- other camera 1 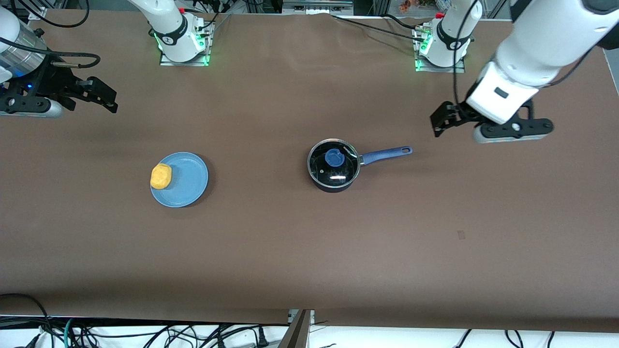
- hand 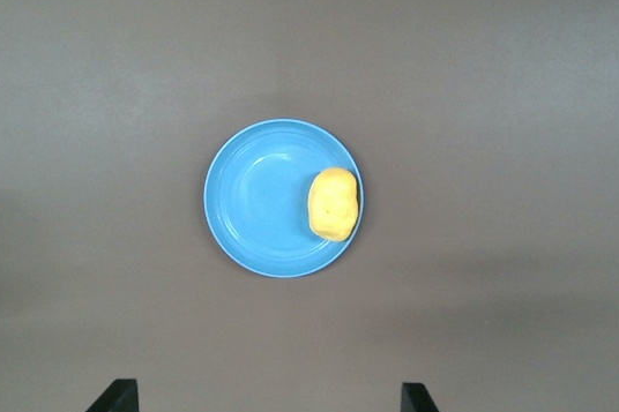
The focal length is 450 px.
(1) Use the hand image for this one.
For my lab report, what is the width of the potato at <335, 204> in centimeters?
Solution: roughly 6.1 centimetres
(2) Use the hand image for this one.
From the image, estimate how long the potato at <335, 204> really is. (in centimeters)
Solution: roughly 8.8 centimetres
